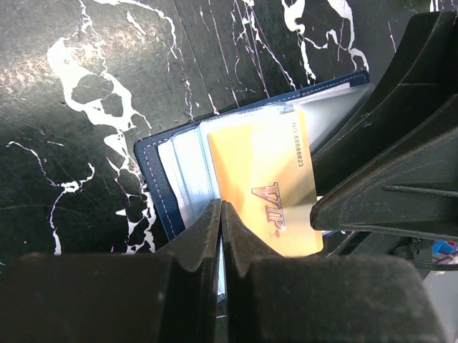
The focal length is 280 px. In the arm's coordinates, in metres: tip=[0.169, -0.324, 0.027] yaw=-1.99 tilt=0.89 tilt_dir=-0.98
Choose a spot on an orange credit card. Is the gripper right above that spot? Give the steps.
Orange credit card: pixel (265, 186)
Where the gripper would land: (208, 202)
Offset right in the image ≈ 0.025 m
Offset up in the image ≈ 0.011 m
Image right, in the arm's axes = (cos(yaw), sin(yaw)) = (cos(-1.99), sin(-1.99)) = (-0.407, -0.913)
Image up, in the arm's axes = (-sin(yaw), cos(yaw)) = (0.913, -0.407)
Move = offset right × image right + offset up × image up = 0.025 × (-0.407, -0.913) + 0.011 × (0.913, -0.407) = (0.000, -0.027) m
New position = tip + move = (0.169, -0.324) + (0.000, -0.027) = (0.169, -0.351) m
Distance to move = √(0.000² + (-0.027)²) = 0.027 m
Lined up (within 0.02 m)? 0.027 ≥ 0.02, so no
